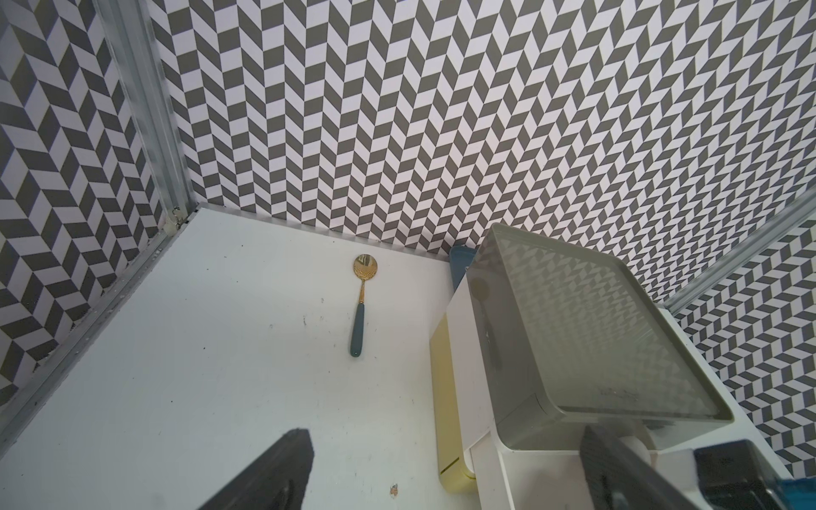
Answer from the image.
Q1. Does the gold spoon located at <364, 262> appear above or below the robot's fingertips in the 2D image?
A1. above

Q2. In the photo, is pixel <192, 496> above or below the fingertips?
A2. below

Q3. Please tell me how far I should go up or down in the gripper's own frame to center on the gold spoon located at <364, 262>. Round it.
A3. down 12cm

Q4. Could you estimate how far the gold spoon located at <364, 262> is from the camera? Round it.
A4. 50cm

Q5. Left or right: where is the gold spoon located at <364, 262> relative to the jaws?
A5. left

